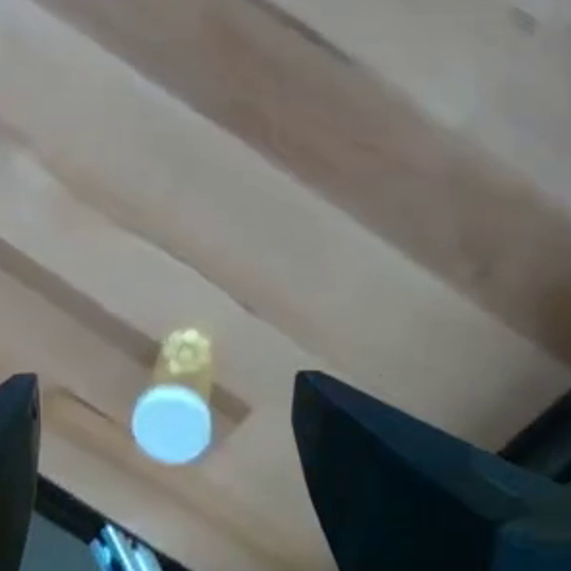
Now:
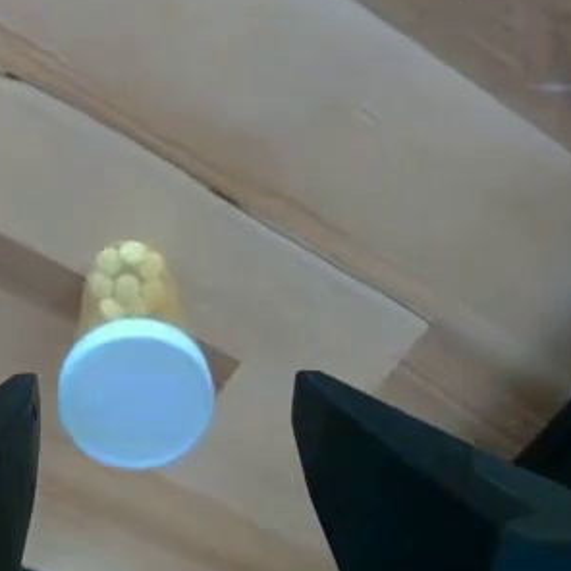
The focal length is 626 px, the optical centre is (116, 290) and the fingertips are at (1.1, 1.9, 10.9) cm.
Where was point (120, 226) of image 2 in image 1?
[185, 317]
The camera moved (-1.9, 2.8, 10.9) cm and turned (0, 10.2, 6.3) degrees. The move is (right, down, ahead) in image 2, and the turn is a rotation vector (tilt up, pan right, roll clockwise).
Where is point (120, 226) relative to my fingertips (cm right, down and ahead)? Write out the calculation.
In image 1: (185, 317)
Lens distortion: small
Without the rotation = (185, 317) rotated by (0, -10.2, -6.3) degrees = (76, 315)
Disparity in y = 315 - 226 = 89 px
Pixels from centre = 315 - 290 = 25 px
Depth = (focal length · move down - pixels from centre · move ahead) / disparity = (626 · 2.8 - 25 · 10.9) / 89 = (1752.8 - 272.5) / 89 = 1480.3 / 89 = 16.6 cm
Right of the camera = (x - centre x) · depth / focal length = (120 - 116) · 16.6 / 626 = 0.1 cm
Down from the camera = (y - centre y) · depth / focal length = (226 - 290) · 16.6 / 626 = -1.7 cm
From the fingertips = (right, down, depth) - fingertips = (0.1, -1.7, 16.6) - (1.1, 1.9, 10.9) = (-1.0, -3.6, 5.7) cm
Between the fingers? no
